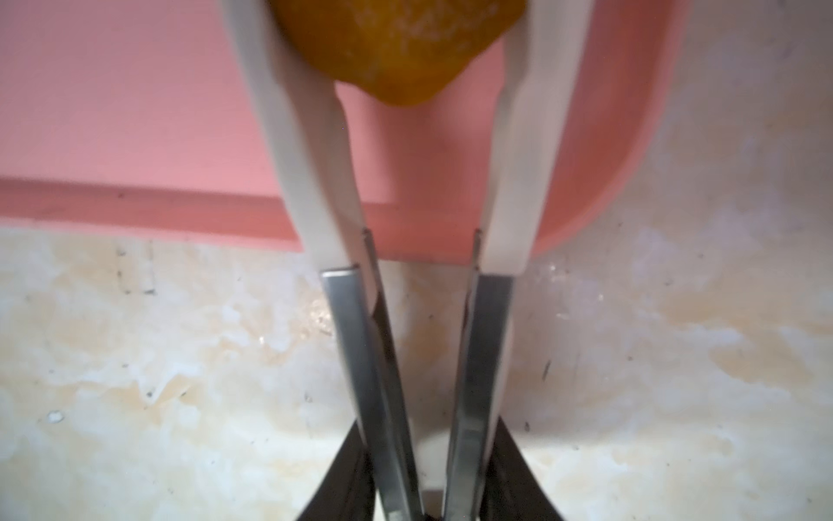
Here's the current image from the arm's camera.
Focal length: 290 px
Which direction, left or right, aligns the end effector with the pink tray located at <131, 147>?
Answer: Left
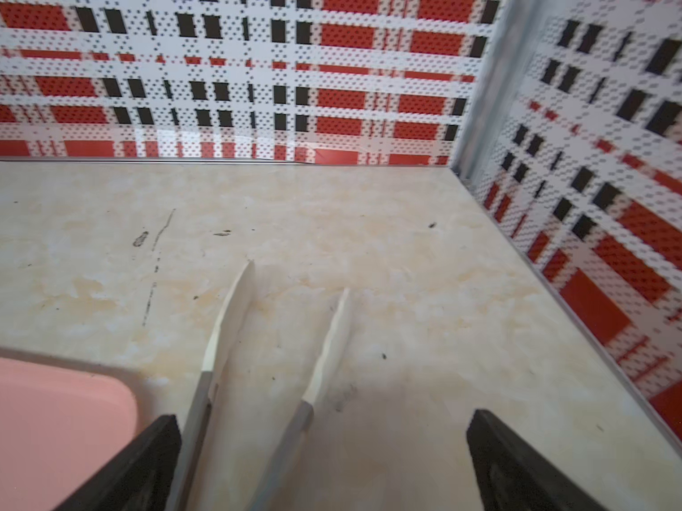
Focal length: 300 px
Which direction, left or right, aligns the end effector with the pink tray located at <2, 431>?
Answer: Left
